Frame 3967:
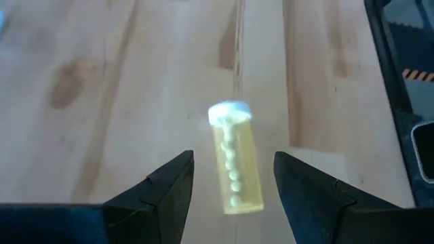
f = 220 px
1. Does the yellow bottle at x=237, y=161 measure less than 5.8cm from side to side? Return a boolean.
True
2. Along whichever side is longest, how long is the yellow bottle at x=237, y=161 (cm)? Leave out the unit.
7.2
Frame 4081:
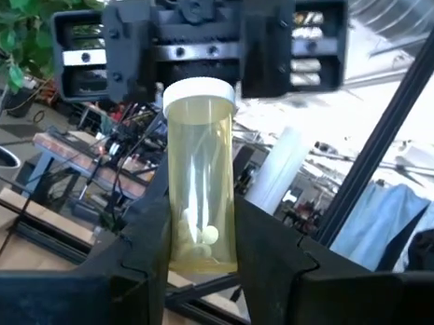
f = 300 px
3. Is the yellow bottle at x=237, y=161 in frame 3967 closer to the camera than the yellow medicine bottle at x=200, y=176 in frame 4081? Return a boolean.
False
